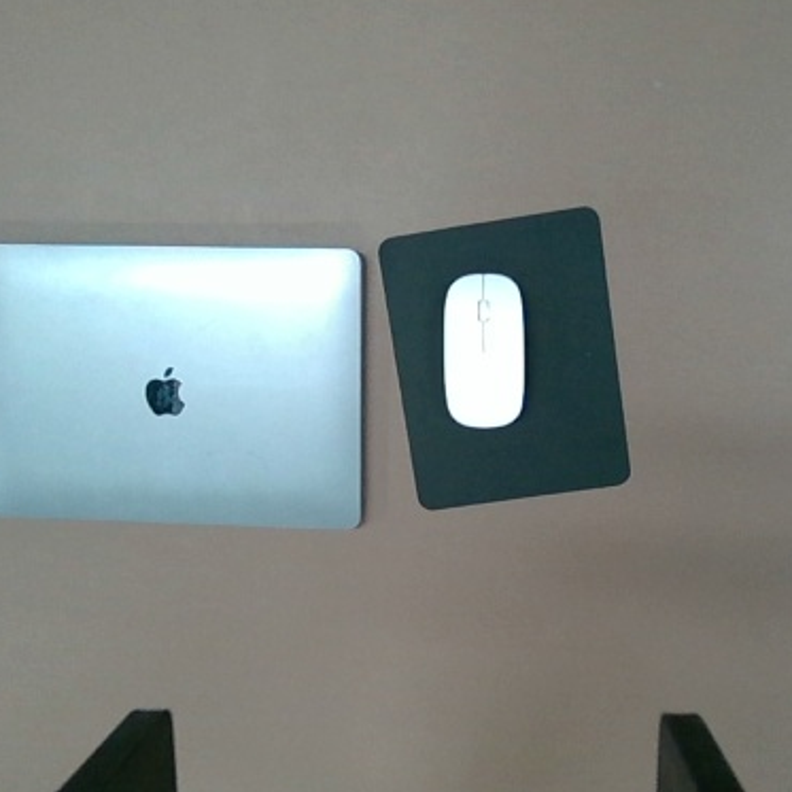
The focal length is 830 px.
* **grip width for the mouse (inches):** 2.3
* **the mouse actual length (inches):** 4.5
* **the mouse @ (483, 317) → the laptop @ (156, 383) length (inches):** 10.0
